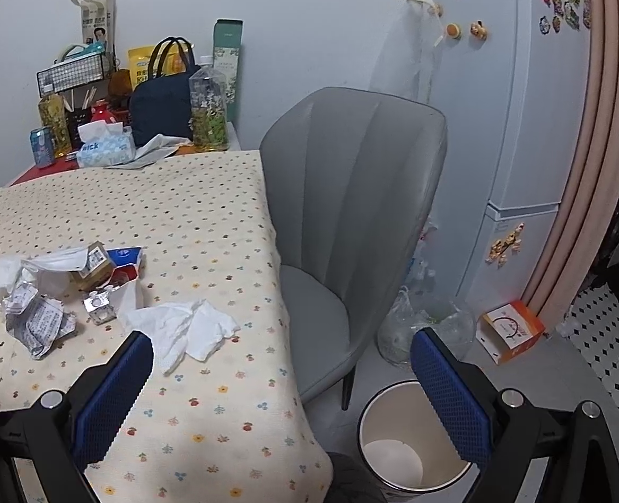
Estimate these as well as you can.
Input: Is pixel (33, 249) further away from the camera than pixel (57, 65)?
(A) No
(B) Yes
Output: A
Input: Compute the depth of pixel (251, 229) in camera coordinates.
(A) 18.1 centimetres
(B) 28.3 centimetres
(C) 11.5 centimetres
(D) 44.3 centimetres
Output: D
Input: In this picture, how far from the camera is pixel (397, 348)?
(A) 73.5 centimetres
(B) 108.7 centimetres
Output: B
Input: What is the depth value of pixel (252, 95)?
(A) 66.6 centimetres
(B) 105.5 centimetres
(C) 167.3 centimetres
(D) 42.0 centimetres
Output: B
